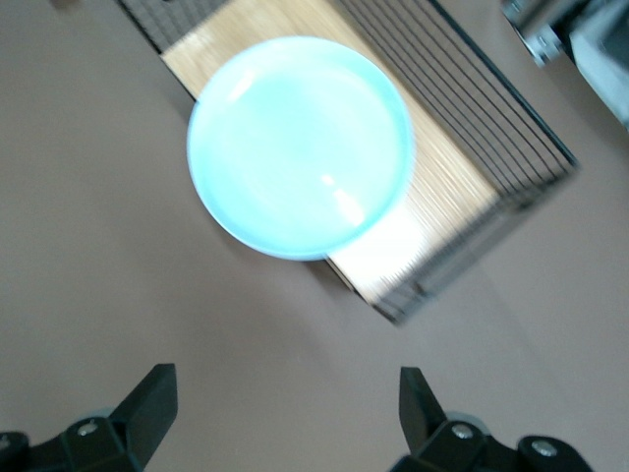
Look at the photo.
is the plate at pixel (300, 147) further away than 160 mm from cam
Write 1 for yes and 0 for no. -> 1
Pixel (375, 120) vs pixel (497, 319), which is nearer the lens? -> pixel (375, 120)
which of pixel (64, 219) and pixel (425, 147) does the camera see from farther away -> pixel (64, 219)
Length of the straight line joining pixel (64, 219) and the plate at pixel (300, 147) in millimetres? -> approx. 352 mm
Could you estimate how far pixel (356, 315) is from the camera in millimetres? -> approx. 482 mm
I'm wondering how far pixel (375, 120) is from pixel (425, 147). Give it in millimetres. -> approx. 49 mm
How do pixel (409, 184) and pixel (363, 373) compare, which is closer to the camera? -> pixel (409, 184)
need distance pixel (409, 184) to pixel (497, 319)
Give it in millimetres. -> approx. 261 mm
